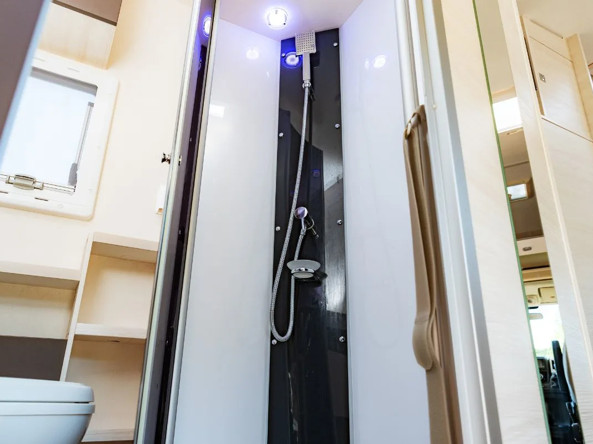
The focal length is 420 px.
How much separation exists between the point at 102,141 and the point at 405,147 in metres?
1.47

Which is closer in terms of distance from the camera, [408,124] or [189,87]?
[408,124]

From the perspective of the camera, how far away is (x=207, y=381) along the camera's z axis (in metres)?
1.27

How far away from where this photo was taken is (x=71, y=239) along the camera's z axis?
5.31 ft

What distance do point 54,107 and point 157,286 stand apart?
1.27 metres

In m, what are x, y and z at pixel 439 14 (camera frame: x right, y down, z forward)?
(0.27, -0.39, 0.78)

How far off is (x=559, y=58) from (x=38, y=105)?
87.7 inches

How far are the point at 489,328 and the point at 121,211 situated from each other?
1552mm

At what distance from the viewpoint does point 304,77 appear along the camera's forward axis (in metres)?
1.69

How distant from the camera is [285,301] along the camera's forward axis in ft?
4.66

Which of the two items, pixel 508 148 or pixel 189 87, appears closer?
pixel 508 148

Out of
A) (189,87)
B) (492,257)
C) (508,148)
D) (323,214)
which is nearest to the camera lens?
(492,257)

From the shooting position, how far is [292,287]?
1.39m

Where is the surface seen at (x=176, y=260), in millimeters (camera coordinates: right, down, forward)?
(-326, 104, 1121)

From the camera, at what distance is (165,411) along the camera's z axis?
110 centimetres

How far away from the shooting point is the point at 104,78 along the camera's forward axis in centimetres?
190

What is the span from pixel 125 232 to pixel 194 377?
0.75 meters

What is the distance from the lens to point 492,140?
74 cm

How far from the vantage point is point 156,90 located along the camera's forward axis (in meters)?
1.99

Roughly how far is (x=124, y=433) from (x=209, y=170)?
3.09 feet

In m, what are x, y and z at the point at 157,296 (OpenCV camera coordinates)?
(-0.34, 0.18, 1.01)

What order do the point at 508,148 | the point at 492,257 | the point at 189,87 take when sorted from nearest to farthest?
1. the point at 492,257
2. the point at 508,148
3. the point at 189,87

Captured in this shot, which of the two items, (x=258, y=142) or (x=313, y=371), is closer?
(x=313, y=371)
